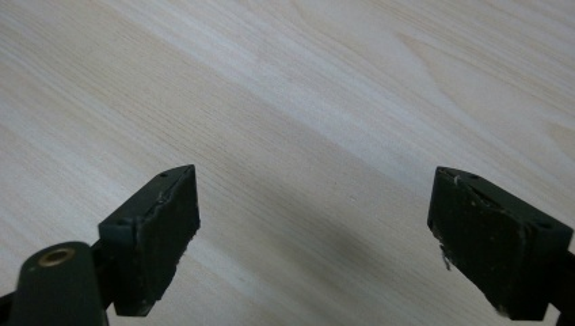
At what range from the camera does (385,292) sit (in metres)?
0.132

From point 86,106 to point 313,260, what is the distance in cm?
13.7

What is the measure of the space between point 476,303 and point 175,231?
134 mm

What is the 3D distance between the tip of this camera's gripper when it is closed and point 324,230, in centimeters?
3.6

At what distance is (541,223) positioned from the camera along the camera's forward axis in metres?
0.062

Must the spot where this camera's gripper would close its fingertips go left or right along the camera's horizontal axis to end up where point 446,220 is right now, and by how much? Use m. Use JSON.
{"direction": "right", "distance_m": 0.038}

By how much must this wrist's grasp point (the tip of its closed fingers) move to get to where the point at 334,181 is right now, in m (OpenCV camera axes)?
(0.014, 0.002, 0.029)

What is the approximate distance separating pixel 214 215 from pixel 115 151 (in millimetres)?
59

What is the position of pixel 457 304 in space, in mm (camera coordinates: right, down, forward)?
(76, 64, 131)

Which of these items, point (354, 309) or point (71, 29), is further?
point (71, 29)

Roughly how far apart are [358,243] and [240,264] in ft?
0.180

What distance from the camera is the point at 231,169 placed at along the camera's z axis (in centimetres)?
14.3

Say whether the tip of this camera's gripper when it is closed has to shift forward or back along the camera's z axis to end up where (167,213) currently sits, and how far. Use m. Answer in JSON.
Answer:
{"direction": "back", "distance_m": 0.037}

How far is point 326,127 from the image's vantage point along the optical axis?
0.147m

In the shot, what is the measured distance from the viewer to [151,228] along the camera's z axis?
0.067 meters

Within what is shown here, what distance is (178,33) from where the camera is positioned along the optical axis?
158 millimetres

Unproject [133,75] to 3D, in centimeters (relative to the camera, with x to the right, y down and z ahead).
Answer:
(-8.0, -4.6, 15.3)

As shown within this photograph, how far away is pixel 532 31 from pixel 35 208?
268 mm

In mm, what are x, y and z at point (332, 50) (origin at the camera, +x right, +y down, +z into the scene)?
(24, -59, 156)

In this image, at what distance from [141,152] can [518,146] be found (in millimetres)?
187

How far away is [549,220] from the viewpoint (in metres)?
0.063

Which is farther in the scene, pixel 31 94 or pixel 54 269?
pixel 31 94

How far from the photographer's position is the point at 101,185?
5.57 inches

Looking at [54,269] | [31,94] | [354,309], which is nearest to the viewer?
[54,269]

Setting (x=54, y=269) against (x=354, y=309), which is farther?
(x=354, y=309)

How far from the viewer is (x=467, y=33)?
0.157 m

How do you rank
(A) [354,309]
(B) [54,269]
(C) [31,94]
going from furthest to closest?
(C) [31,94]
(A) [354,309]
(B) [54,269]
